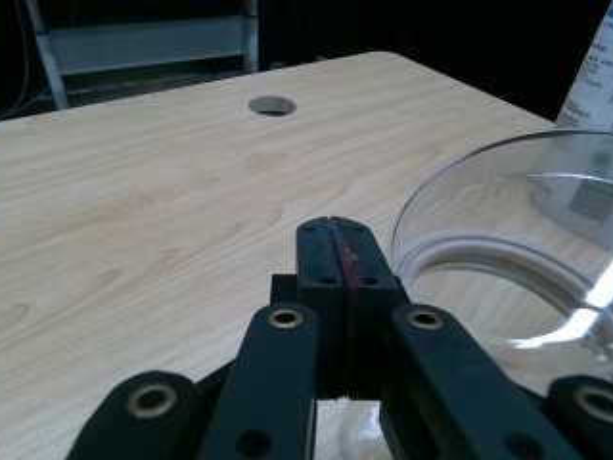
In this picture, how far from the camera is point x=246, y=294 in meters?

0.240 metres

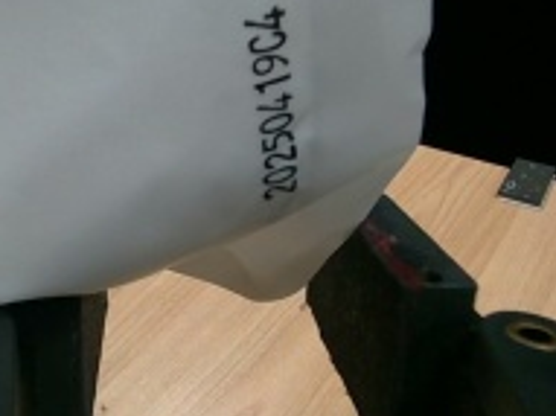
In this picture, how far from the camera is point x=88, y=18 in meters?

0.060 metres

